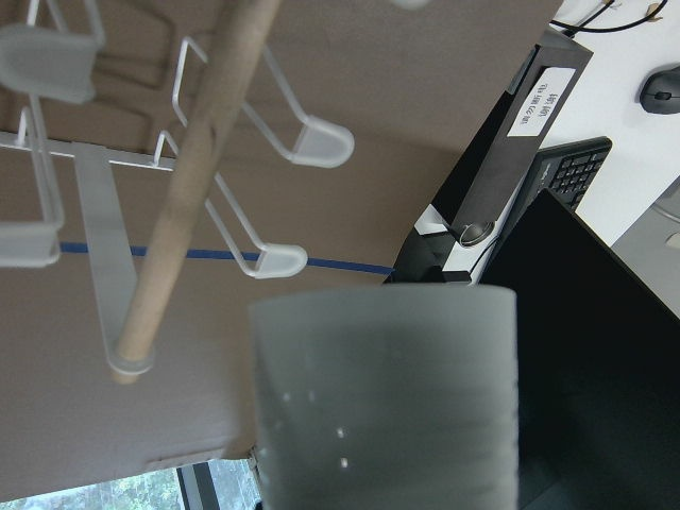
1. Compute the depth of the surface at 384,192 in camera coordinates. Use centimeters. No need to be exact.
47 centimeters, roughly.
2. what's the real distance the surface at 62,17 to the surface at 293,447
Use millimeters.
Approximately 277 millimeters.
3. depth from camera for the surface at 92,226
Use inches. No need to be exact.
10 inches, roughly.
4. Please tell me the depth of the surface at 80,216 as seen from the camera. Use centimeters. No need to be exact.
The depth is 35 centimeters.
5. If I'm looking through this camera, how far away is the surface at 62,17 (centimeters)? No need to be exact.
I'd say 26 centimeters.
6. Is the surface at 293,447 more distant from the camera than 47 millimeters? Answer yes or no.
yes
